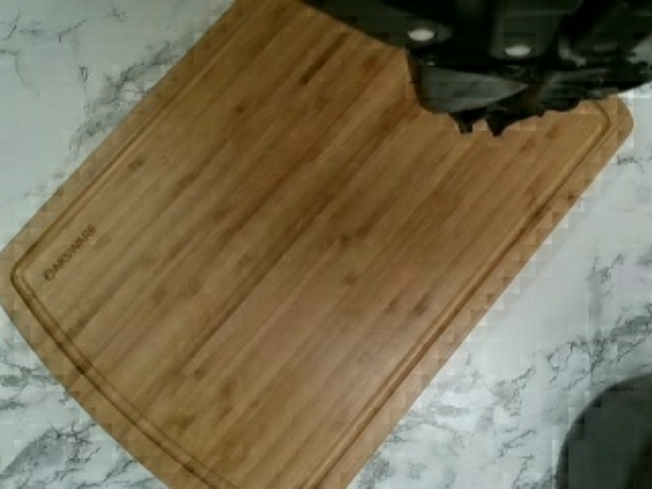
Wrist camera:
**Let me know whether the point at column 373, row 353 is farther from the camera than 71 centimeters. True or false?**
False.

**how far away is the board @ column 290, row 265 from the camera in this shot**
44.8 centimeters.

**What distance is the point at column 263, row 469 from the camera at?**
42.8 centimeters.

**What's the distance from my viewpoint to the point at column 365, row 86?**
46.6 centimeters.

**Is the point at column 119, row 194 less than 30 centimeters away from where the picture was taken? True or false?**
False.

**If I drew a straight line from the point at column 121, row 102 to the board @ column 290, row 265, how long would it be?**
18.9 centimeters.

